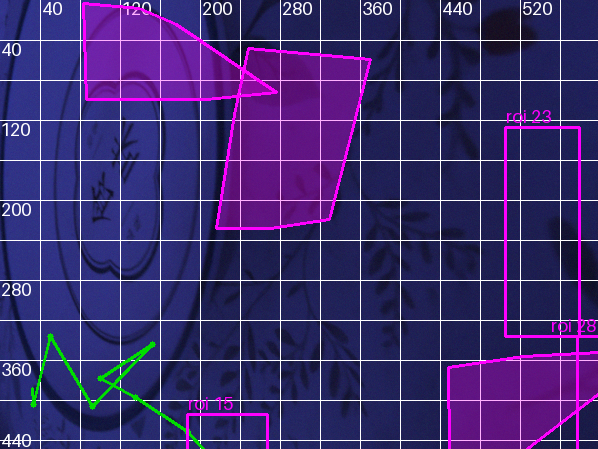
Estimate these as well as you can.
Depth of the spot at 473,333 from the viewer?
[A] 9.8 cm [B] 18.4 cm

A

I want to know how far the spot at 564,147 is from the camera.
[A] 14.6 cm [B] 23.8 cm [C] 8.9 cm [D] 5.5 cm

C

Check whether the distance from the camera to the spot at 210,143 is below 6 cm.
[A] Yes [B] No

B

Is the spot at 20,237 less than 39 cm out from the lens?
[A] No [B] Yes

B

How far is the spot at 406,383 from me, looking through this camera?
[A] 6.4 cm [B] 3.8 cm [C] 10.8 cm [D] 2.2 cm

C

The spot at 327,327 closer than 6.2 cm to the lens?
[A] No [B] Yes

A

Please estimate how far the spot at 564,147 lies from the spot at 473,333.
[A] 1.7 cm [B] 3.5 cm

B

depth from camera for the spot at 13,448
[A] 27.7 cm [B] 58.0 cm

A

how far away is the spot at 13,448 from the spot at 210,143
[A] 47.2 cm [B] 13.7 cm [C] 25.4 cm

C

